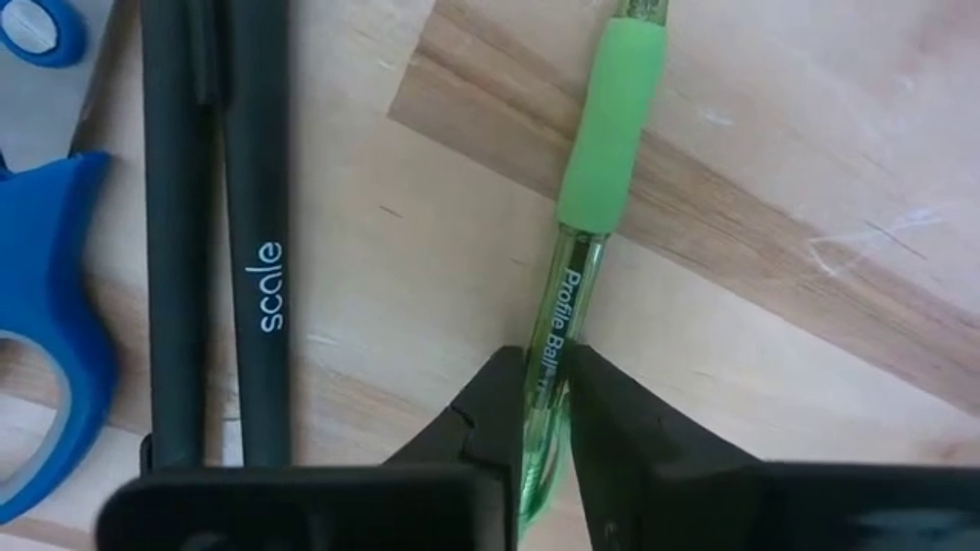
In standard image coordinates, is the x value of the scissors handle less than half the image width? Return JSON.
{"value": "yes"}
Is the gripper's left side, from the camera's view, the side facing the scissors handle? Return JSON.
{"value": "yes"}
